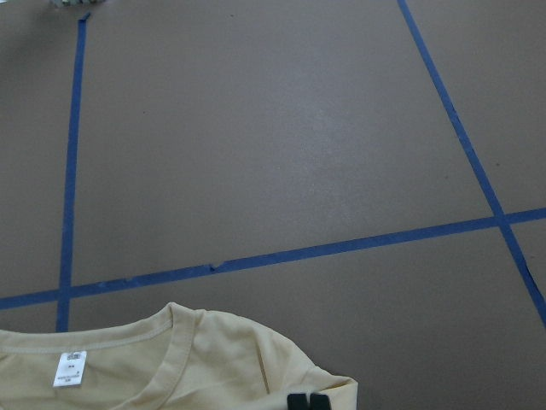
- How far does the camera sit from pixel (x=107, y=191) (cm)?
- 38.1cm.
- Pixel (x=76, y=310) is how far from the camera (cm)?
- 33.0cm.
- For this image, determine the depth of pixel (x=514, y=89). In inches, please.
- 16.9in.
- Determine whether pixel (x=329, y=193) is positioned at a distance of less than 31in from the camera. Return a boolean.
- True
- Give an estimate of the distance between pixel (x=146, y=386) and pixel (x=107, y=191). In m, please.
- 0.182m.
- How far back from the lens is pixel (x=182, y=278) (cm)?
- 34.1cm.
